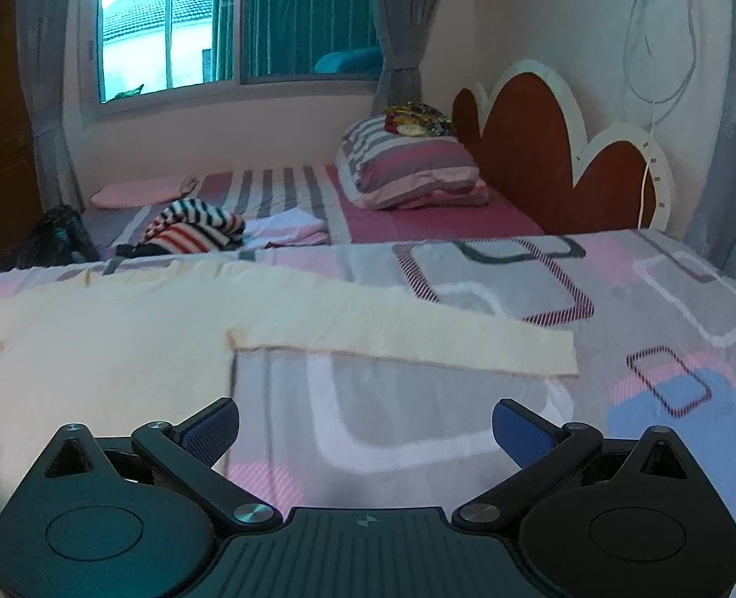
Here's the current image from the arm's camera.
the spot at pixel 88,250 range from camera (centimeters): 86.1
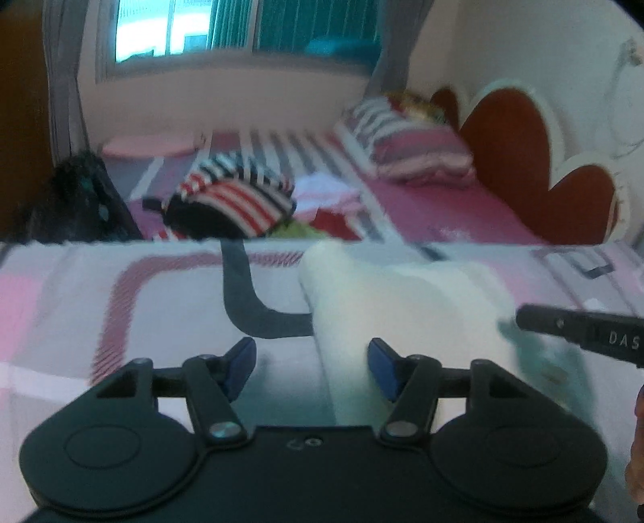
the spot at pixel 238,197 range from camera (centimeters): 64.9
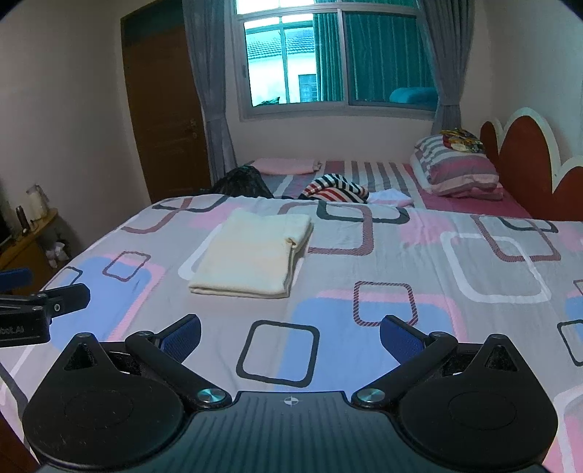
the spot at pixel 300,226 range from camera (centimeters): 59.3
